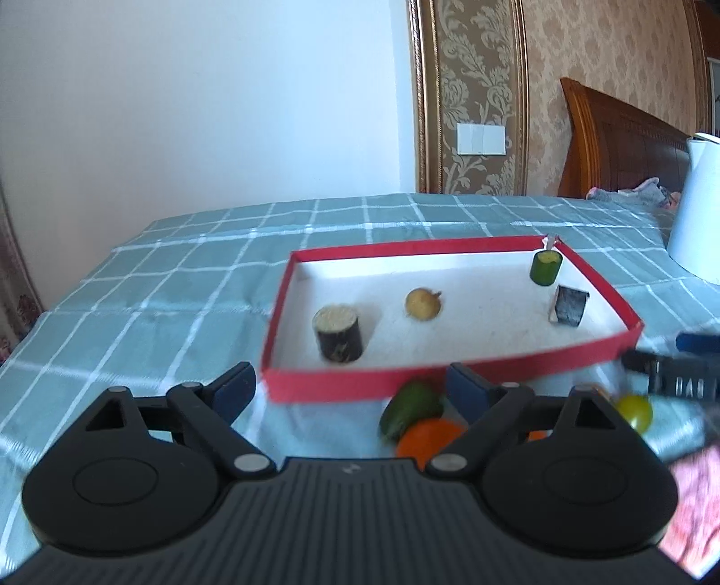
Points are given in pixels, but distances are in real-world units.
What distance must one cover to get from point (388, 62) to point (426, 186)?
36.4 centimetres

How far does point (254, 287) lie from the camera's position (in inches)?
14.40

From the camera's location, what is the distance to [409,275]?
365 millimetres

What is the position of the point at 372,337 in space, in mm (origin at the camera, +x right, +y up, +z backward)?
(11, -38, -280)

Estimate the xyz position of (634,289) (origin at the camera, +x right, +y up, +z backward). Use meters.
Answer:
(0.345, 0.001, -0.319)

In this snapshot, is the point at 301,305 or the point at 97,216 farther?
the point at 97,216

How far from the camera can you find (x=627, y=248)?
425mm

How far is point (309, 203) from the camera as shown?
63.0cm

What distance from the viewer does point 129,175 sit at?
69.8cm

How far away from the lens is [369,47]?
71.6 cm

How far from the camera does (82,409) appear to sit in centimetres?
20.0

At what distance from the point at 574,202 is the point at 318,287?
628 mm

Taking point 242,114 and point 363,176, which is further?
point 363,176

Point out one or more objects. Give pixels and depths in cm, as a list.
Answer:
- shallow red cardboard tray [324,385]: 20.9 cm

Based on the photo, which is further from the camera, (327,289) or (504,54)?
(504,54)

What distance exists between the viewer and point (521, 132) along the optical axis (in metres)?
0.872

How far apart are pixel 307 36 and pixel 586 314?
85.0cm
